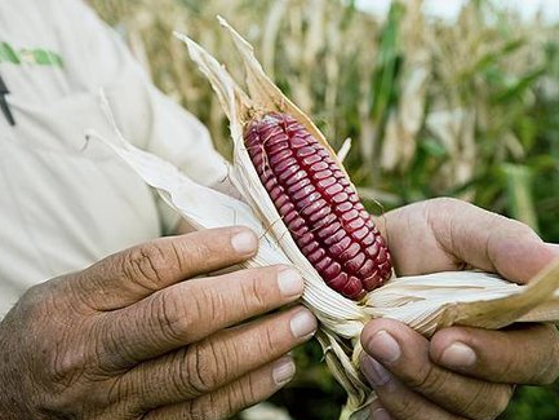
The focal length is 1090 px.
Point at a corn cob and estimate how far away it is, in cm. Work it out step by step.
Pixel: (318, 206)
Edge pixels: (261, 118), (373, 288)
Span in the image = sqrt((373 - 261)^2 + (288 - 118)^2) = 204 px
Actual span: about 9.8 cm
Distance from the camera = focal length * actual span / span in the image = 1090 * 9.8 / 204 = 52.4 cm
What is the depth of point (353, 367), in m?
0.528
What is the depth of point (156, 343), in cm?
47.2
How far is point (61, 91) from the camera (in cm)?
68.1
